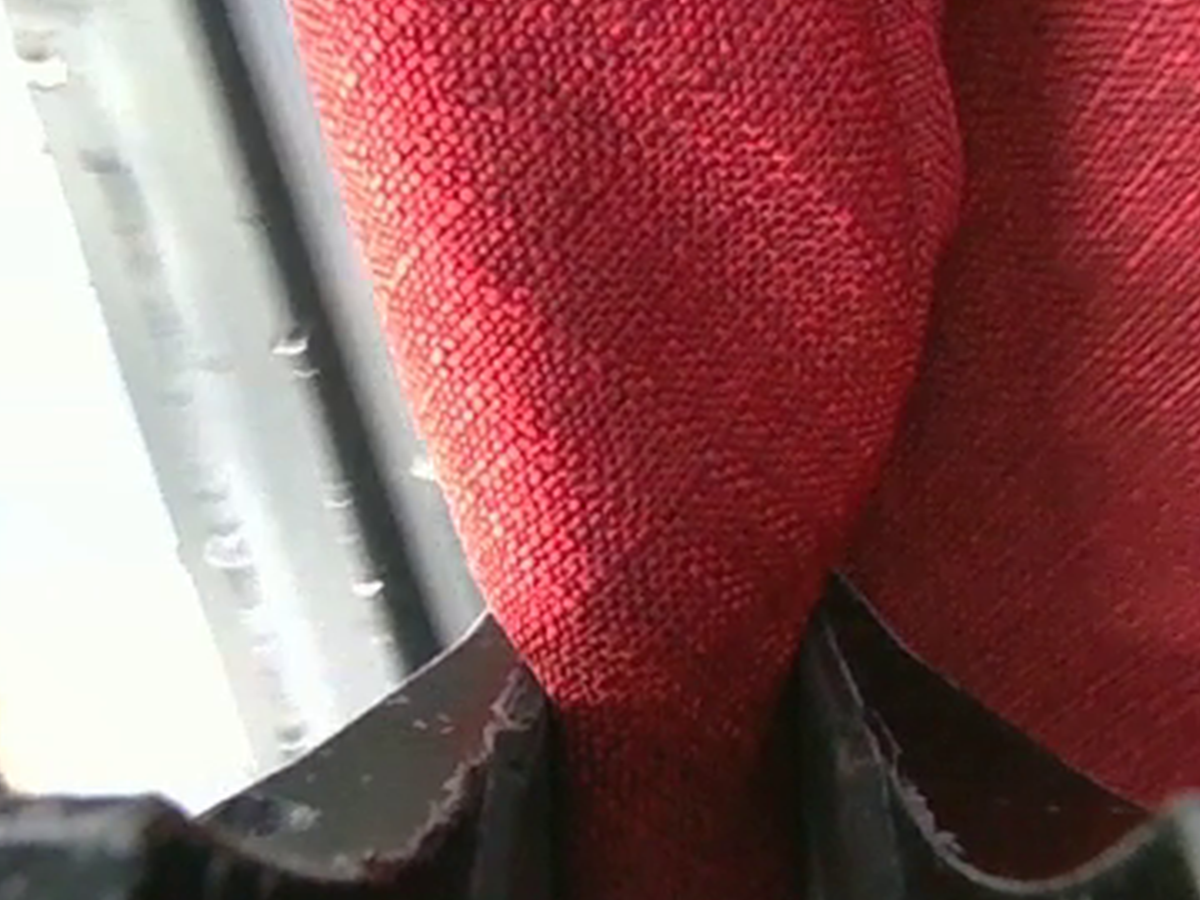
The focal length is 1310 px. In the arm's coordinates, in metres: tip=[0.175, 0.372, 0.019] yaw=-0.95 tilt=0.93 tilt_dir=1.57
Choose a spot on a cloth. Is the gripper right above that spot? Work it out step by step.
Cloth: pixel (1061, 111)
Spot straight below the gripper: (763, 538)
Gap right in the image ≈ 0.037 m
Gap up in the image ≈ 0.056 m
Image right, in the arm's axes = (cos(yaw), sin(yaw)) = (cos(-0.95), sin(-0.95)) = (0.582, -0.813)
Image up, in the arm's axes = (-sin(yaw), cos(yaw)) = (0.813, 0.582)
Move = gap right × image right + gap up × image up = 0.037 × (0.582, -0.813) + 0.056 × (0.813, 0.582) = (0.067, 0.003) m
Goal = tip + move = (0.175, 0.372) + (0.067, 0.003) = (0.242, 0.375) m
Length of the move = √(0.067² + 0.003²) = 0.067 m
Lined up (within 0.02 m)? 0.067 ≥ 0.02, so no
